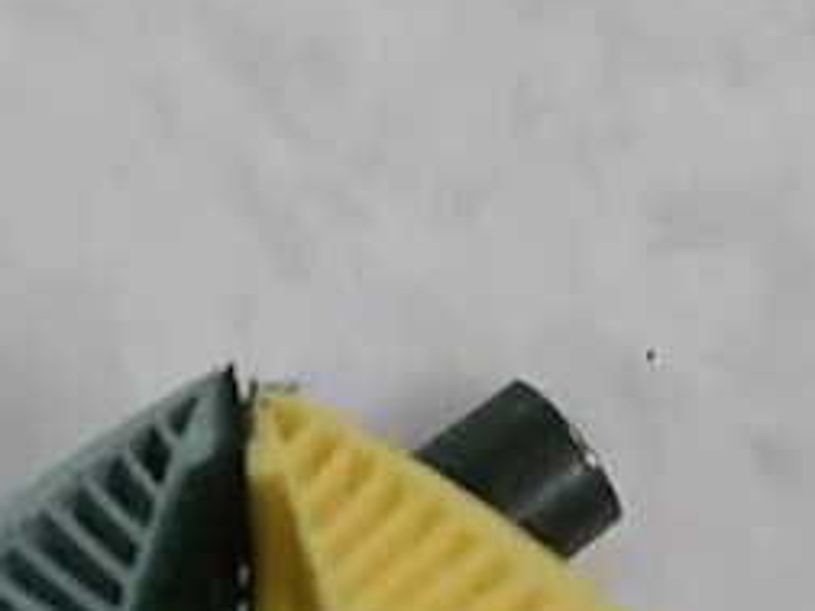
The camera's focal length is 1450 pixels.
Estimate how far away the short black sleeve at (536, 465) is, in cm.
15.0
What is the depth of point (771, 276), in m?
0.163
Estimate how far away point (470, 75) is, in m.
0.175
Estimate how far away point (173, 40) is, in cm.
18.1
